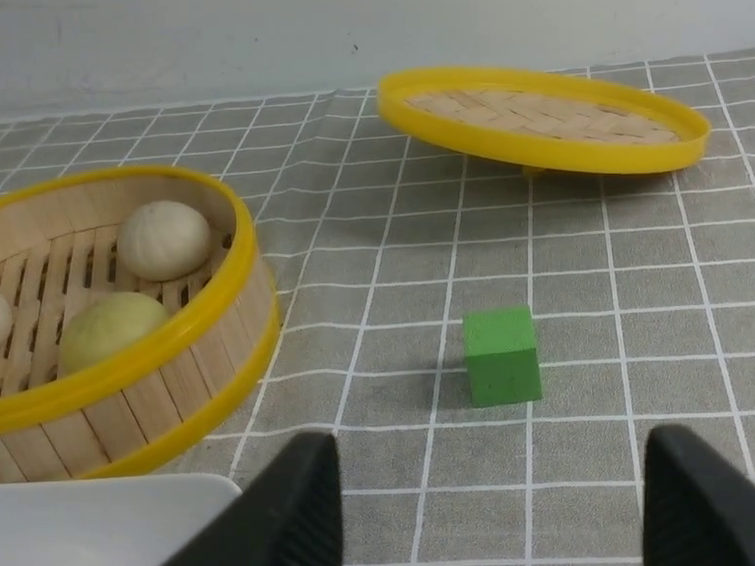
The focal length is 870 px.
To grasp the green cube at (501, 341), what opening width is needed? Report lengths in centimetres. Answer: Edge to edge, the green cube at (501, 341) spans 3.4cm.
